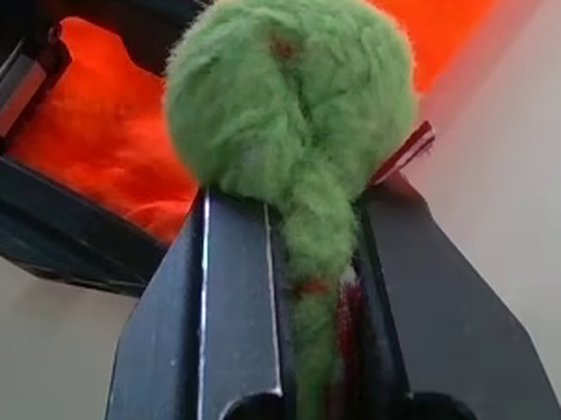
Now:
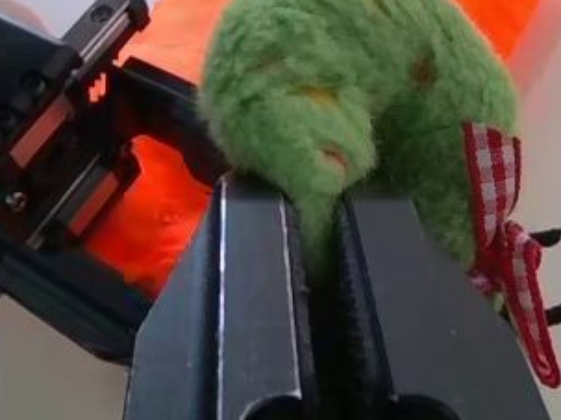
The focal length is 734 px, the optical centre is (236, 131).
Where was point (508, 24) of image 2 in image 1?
out of view
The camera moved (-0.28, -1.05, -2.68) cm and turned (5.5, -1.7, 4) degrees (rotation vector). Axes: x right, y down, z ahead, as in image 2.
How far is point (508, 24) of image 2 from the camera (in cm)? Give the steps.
Match in image 1: out of view, so can't triangulate
Depth ≈ 23.9 cm
